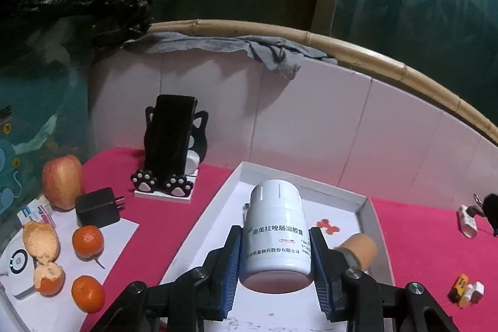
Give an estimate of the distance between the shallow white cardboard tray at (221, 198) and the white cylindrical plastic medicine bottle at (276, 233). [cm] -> 23.9 cm
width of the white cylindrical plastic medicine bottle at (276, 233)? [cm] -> 3.2 cm
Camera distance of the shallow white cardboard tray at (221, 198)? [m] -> 0.321 m
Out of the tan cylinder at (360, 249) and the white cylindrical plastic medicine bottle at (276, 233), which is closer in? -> the white cylindrical plastic medicine bottle
